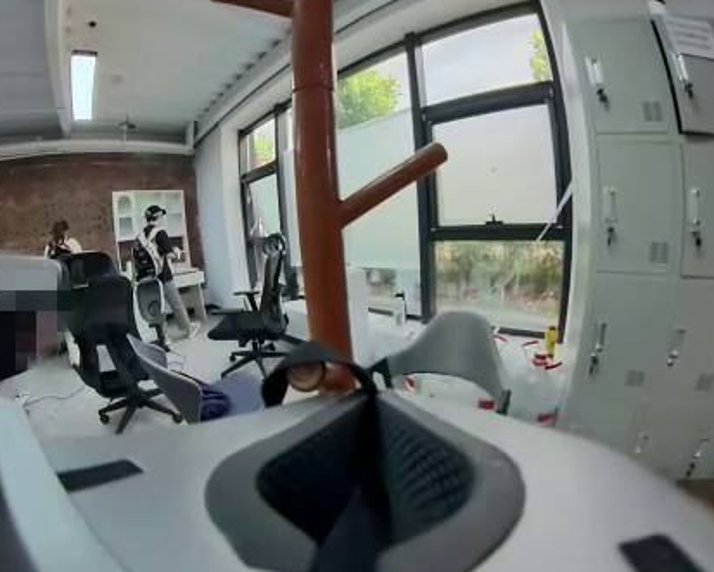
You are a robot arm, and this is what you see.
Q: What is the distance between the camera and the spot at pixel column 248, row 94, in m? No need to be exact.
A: Along the camera's viewing axis, the spot at pixel column 248, row 94 is 2.3 metres out.
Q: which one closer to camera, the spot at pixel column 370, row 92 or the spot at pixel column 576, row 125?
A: Of the spot at pixel column 370, row 92 and the spot at pixel column 576, row 125, the one in front from the camera's view is the spot at pixel column 576, row 125.
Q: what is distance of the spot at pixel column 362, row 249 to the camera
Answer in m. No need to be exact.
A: Along the camera's viewing axis, the spot at pixel column 362, row 249 is 2.2 metres out.
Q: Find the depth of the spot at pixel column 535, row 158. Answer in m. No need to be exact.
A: The spot at pixel column 535, row 158 appears at a camera distance of 1.2 metres.
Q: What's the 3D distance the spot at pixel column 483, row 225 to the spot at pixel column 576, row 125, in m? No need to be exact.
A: The vector from the spot at pixel column 483, row 225 to the spot at pixel column 576, row 125 has a length of 0.8 metres.
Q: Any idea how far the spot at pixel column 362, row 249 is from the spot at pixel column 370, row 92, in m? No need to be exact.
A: Straight-line distance, the spot at pixel column 362, row 249 to the spot at pixel column 370, row 92: 1.3 metres.
